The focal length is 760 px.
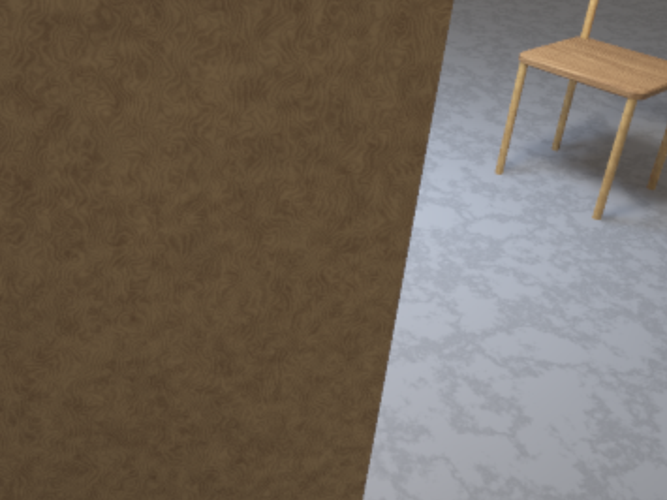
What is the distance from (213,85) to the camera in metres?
0.79

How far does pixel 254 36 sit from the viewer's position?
30.33 inches

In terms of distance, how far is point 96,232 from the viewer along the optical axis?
0.84 meters

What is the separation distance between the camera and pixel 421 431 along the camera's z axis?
1.78m

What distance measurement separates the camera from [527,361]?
2.03 meters

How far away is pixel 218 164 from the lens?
2.759 ft
